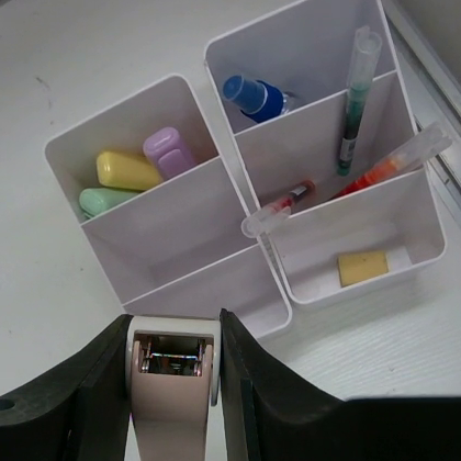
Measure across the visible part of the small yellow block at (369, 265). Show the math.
True size ≈ 3.2 cm
Endpoints: (340, 271), (386, 263)
Size in pixels = sqrt((386 - 340)^2 + (271 - 263)^2) = 47 px
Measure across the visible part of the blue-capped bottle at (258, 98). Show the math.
True size ≈ 2.1 cm
Endpoints: (251, 117), (266, 82)
Size in pixels = sqrt((266 - 251)^2 + (117 - 82)^2) = 38 px
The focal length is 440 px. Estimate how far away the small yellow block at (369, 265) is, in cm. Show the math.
Depth = focal length * true size / size in pixels = 440 * 3.2 / 47 = 30.0 cm
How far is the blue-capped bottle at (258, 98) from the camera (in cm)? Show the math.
Depth = focal length * true size / size in pixels = 440 * 2.1 / 38 = 24.3 cm
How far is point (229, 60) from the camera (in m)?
0.246
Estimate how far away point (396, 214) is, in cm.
30.4
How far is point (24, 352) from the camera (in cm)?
38.0
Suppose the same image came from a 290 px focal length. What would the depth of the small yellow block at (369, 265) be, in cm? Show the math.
Depth = focal length * true size / size in pixels = 290 * 3.2 / 47 = 19.7 cm
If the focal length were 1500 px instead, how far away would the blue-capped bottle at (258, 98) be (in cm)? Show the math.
Depth = focal length * true size / size in pixels = 1500 * 2.1 / 38 = 82.9 cm
